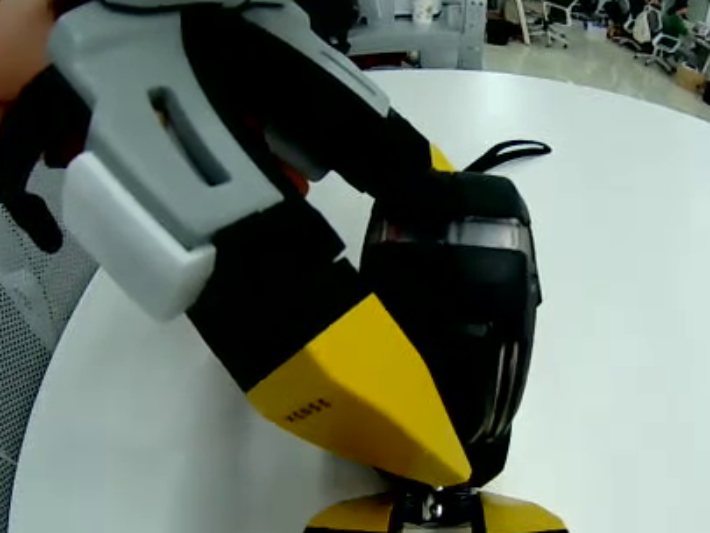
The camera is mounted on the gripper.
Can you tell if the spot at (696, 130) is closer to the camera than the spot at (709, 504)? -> Nope
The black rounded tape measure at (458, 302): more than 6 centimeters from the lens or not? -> Yep
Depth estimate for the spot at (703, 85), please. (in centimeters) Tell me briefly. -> The depth is 247.7 centimeters.
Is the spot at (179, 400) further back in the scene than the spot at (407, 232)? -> Yep
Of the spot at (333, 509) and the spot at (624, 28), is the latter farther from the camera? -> Yep
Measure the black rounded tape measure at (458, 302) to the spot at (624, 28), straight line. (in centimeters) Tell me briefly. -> roughly 602.7 centimeters
